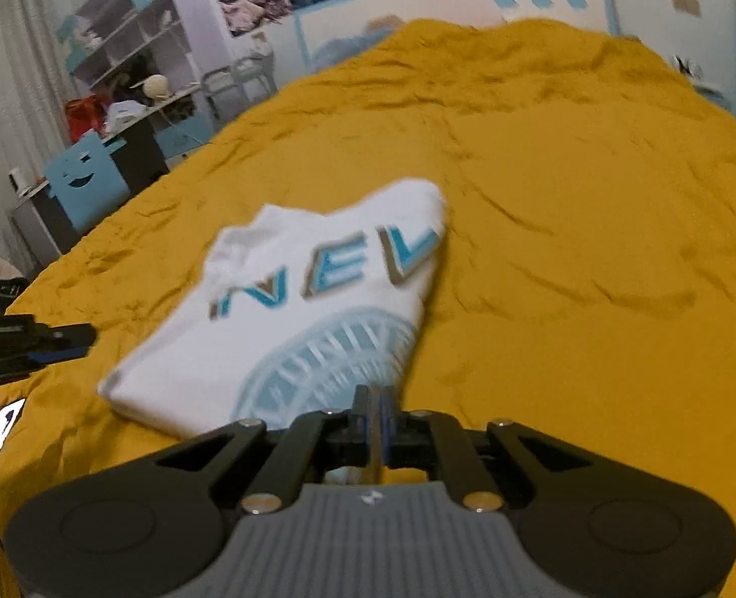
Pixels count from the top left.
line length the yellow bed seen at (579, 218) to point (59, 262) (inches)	37.2
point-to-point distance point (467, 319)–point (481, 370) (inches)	1.9
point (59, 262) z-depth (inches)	24.9
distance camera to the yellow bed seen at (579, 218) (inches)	12.8
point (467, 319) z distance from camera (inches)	10.5
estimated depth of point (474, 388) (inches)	8.7
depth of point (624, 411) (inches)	6.9
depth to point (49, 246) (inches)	63.1
